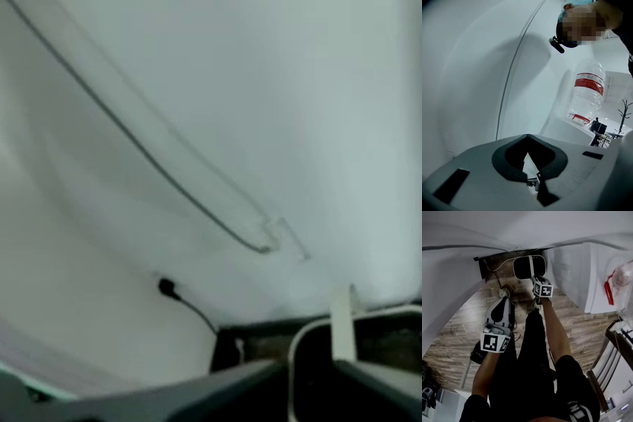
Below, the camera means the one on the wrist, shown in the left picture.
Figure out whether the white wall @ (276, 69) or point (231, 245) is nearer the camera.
white wall @ (276, 69)
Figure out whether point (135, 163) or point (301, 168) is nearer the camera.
point (301, 168)
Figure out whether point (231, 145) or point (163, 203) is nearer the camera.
point (231, 145)
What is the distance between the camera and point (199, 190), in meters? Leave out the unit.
0.290
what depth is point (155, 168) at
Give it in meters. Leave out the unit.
0.291
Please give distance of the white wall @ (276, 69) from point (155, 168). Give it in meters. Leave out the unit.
0.179
